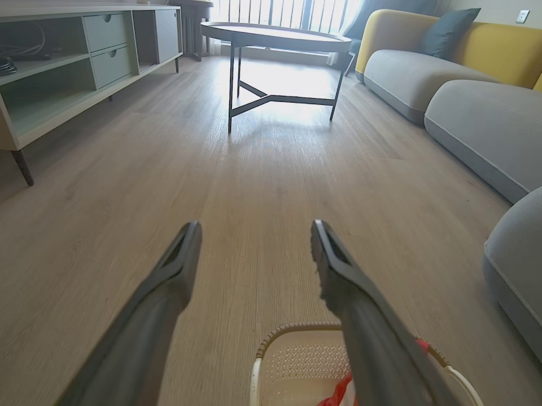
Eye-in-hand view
Prompt: Give the depth of the low pale cabinet near x=18, y=73 relative to the camera. (Unit: inches) Reply in plain English.
Response: It's about 32 inches away.

Prompt: How much depth separates point x=431, y=316 from point x=344, y=136? (Unit: inches) Reply in plain English.
Response: Point x=344, y=136 is 34 inches farther back.

Prompt: Estimate the distance between the camera and point x=231, y=230. (Unit: inches) Reply in plain English.
Response: The camera is 33 inches from point x=231, y=230.

Prompt: How far away does point x=452, y=276 sit from the point where this was shot? (Unit: inches) Reply in plain English.
Response: The depth is 30 inches.

